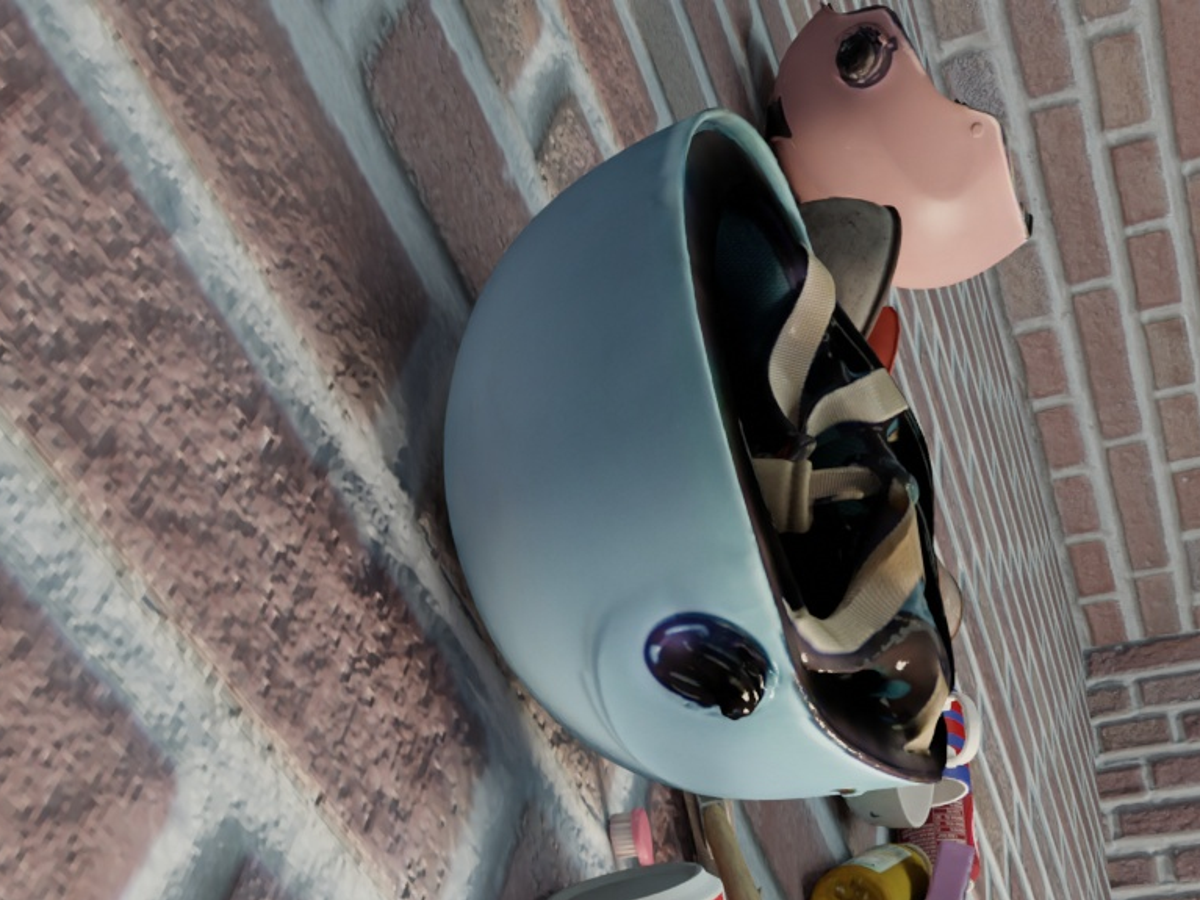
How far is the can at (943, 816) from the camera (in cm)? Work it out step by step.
Edges: (971, 766), (972, 881)
Real size ≈ 9.1 cm
Size in the image = sqrt((972 - 971)^2 + (881 - 766)^2) = 115 px
Focal length ≈ 1440 px
Depth = focal length * real size / size in the image = 1440 * 9.1 / 115 = 113.9 cm
